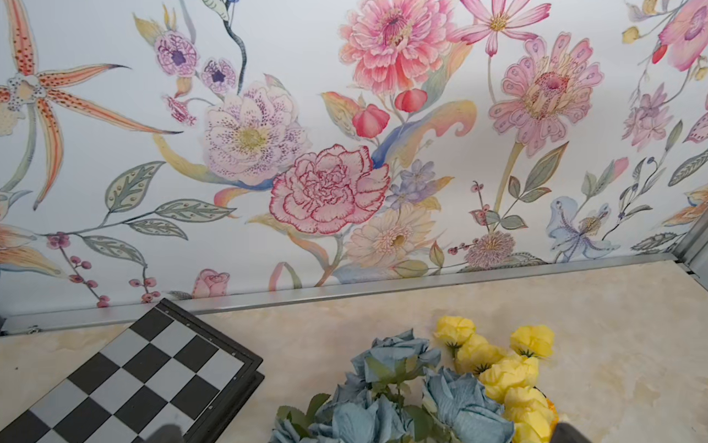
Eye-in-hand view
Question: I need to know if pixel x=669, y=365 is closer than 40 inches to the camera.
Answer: Yes.

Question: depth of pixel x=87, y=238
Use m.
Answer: Approx. 0.460 meters.

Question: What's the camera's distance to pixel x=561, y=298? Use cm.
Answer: Approx. 59.7 centimeters.

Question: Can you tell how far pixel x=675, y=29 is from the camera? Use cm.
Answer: Approx. 45.4 centimeters.

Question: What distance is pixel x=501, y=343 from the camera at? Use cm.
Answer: Approx. 51.7 centimeters.

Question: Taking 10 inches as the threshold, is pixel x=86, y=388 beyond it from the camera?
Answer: Yes.

